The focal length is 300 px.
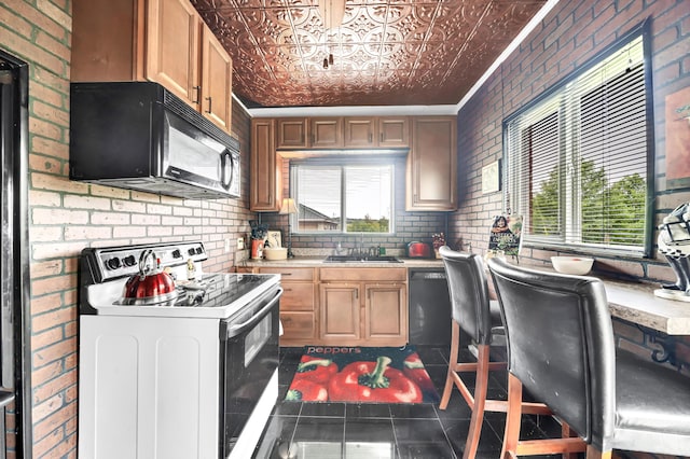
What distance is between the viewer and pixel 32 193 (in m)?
1.07

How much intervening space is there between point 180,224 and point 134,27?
43.8 inches

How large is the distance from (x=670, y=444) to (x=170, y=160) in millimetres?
1900

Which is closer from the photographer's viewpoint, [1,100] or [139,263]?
[1,100]

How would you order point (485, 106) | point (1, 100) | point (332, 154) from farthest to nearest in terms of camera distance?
point (332, 154) > point (485, 106) > point (1, 100)

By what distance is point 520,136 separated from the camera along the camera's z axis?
7.02 feet

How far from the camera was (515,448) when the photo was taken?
3.86 ft

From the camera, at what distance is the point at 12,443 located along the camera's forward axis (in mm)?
1033

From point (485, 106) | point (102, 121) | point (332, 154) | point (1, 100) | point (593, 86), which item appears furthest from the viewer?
point (332, 154)

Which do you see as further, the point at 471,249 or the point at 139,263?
the point at 471,249

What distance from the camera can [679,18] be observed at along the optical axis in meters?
1.08

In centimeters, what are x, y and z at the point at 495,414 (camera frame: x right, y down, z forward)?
(97, 119, 191)

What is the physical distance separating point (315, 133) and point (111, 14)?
2.01m

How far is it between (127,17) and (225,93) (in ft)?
2.38

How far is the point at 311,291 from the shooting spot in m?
2.86

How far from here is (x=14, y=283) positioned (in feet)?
3.32

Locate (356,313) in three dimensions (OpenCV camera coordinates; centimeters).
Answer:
(11, 81, 287)

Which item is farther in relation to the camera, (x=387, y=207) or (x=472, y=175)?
(x=387, y=207)

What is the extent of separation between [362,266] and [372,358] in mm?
826

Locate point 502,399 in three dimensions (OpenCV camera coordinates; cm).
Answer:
(108, 117, 204)

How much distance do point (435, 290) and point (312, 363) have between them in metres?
1.32

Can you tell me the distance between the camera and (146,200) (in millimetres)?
1646

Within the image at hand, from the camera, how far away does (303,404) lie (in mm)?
1994
